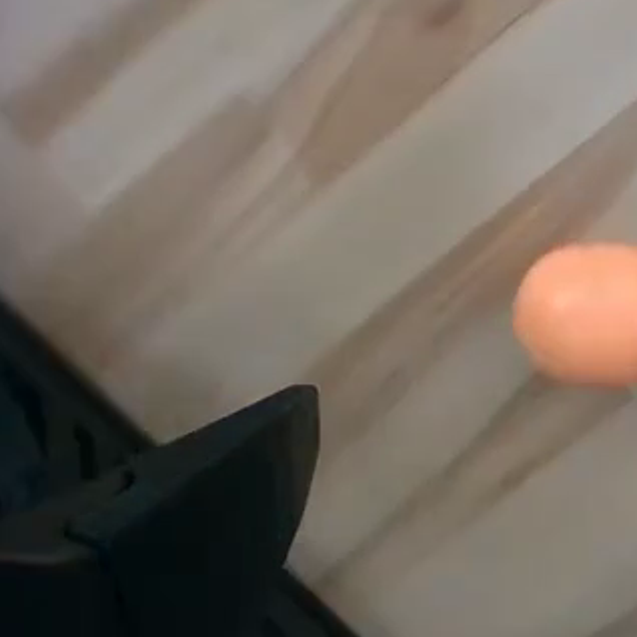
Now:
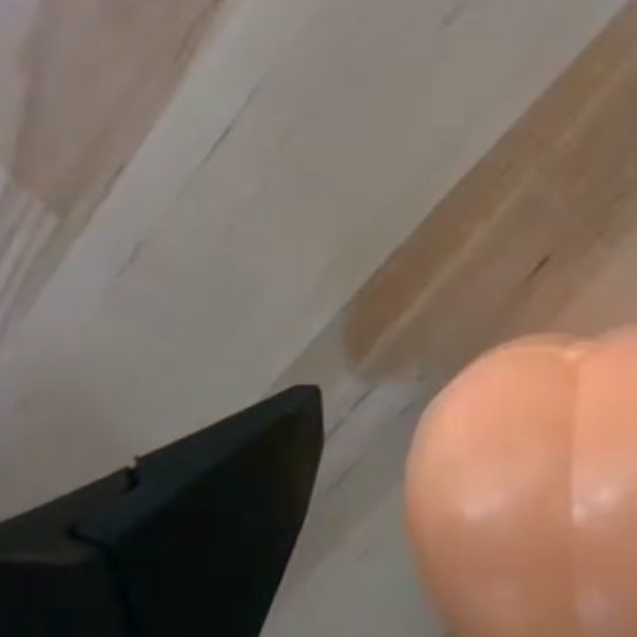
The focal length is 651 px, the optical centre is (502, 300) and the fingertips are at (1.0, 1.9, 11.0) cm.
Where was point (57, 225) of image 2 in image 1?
[309, 185]
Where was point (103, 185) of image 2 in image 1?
[343, 168]
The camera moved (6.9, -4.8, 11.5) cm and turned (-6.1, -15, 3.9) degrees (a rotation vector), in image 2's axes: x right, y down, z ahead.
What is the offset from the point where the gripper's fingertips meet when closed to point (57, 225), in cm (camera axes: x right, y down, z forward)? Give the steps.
Same point in image 1: (309, 185)
Lens distortion: small
With the camera's turn undone = (309, 185) rotated by (6.1, 15, -3.9) degrees = (473, 126)
Parallax in x = 473 - 57 = 416 px
Pixels from centre = 473 - 502 = -29 px
Depth = (focal length * move right - pixels from centre * move ahead) / parallax = (651 * 6.9 - (-29) * 11.5) / 416 = (4491.9 - (-333.5)) / 416 = 4825.4 / 416 = 11.6 cm
Right of the camera = (x - centre x) * depth / focal length = (57 - 502) * 11.6 / 651 = -7.9 cm
Down from the camera = (y - centre y) * depth / focal length = (225 - 300) * 11.6 / 651 = -1.3 cm
From the fingertips = (right, down, depth) - fingertips = (-7.9, -1.3, 11.6) - (1.0, 1.9, 11.0) = (-8.9, -3.2, 0.6) cm
If I closed now, would that point be between the fingertips? no
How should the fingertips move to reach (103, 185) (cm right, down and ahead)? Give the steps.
Same point in image 1: (343, 168)
Lens distortion: small
With the camera's turn undone = (343, 168) rotated by (6.1, 15, -3.9) degrees = (504, 104)
Parallax in x = 504 - 103 = 401 px
Pixels from centre = 504 - 502 = 2 px
Depth = (focal length * move right - pixels from centre * move ahead) / parallax = (651 * 6.9 - 2 * 11.5) / 401 = (4491.9 - 23) / 401 = 4468.9 / 401 = 11.1 cm
Right of the camera = (x - centre x) * depth / focal length = (103 - 502) * 11.1 / 651 = -6.8 cm
Down from the camera = (y - centre y) * depth / focal length = (185 - 300) * 11.1 / 651 = -2.0 cm
From the fingertips = (right, down, depth) - fingertips = (-6.8, -2.0, 11.1) - (1.0, 1.9, 11.0) = (-7.8, -3.9, 0.1) cm
If I closed now, would that point be between the fingertips? no
